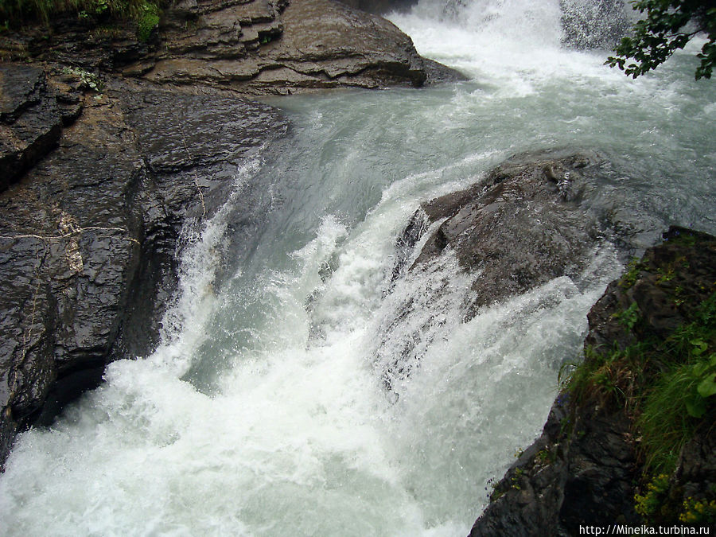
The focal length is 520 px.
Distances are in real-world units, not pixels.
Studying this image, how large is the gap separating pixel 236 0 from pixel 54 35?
3457mm

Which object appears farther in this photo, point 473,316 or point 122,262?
point 122,262

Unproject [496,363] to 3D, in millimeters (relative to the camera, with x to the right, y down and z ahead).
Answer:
(1128, 776, 4250)

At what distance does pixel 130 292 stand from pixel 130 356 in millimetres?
690

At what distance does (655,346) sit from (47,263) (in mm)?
5620

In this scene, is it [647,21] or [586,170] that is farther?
[586,170]

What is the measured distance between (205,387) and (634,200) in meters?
4.84

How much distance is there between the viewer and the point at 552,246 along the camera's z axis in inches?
191

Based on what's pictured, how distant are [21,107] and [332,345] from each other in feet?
16.7

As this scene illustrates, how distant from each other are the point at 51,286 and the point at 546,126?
22.5 feet

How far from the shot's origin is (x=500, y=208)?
5434mm

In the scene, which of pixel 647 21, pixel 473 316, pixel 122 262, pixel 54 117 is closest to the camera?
pixel 647 21

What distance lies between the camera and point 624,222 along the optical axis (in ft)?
16.2

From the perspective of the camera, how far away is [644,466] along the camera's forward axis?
2.88 meters

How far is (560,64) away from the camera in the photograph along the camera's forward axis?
11219 mm

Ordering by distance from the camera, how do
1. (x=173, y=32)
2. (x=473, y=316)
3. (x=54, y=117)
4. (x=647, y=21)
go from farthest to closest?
(x=173, y=32) > (x=54, y=117) > (x=473, y=316) > (x=647, y=21)

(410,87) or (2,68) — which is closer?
(2,68)

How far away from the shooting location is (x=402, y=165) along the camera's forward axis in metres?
7.41

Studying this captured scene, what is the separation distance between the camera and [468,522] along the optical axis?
395 cm

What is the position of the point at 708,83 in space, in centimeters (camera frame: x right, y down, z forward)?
(601, -317, 897)

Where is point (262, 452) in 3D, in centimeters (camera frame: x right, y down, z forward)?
(-88, 169, 481)

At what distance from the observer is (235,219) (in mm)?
6781

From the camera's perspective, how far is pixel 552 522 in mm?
3150
